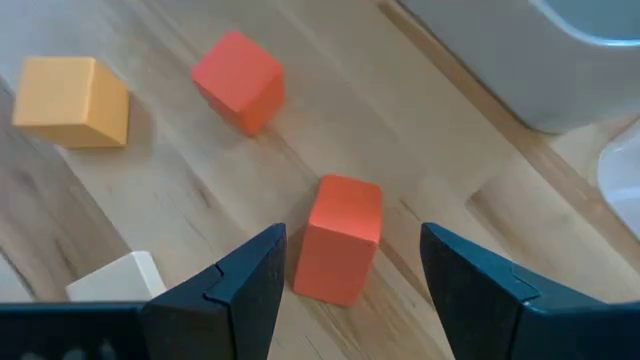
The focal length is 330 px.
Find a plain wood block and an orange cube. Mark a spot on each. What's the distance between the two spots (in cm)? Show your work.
Plain wood block: pixel (72, 99), depth: about 13.1 cm
Orange cube: pixel (341, 241), depth: about 13.0 cm
Difference across the image: about 12.4 cm
Depth difference = 13.1 - 13.0 = 0.1 cm
Straight-line distance = sqrt(difference across the image^2 + depth difference^2) = sqrt(12.4^2 + 0.1^2) = 12.4 cm
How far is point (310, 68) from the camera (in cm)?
17.2
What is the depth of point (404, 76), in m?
0.17
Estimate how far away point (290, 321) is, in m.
0.14
